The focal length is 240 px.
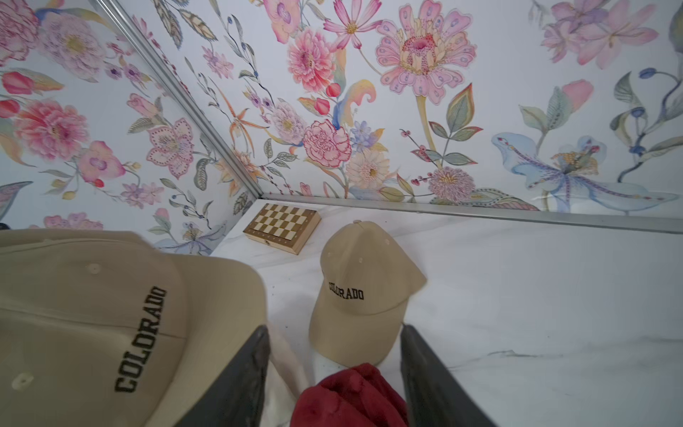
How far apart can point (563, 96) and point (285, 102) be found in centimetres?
51.5

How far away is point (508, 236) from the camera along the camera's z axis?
412 millimetres

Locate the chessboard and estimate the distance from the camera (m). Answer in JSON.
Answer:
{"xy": [282, 227], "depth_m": 0.668}

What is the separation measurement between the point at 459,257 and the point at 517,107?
0.240m

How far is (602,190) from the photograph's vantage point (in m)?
0.384

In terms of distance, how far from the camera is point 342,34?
0.411 m

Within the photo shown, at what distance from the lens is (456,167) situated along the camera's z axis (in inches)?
18.83

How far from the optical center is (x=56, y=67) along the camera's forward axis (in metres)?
0.570

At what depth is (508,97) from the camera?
0.364 meters

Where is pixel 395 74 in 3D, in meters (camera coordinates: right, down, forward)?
(0.108, -0.212, 0.417)

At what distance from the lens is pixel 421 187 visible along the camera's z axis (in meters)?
0.550

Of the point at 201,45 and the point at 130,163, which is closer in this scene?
the point at 201,45

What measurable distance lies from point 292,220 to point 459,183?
423mm

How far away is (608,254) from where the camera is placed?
1.107 ft

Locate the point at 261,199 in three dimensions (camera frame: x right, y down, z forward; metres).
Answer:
(-0.275, -0.019, 0.916)

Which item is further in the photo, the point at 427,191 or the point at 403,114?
the point at 427,191

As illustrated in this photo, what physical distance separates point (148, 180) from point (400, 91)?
748 mm

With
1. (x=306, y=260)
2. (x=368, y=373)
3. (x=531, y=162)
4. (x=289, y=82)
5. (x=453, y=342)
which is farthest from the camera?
(x=306, y=260)
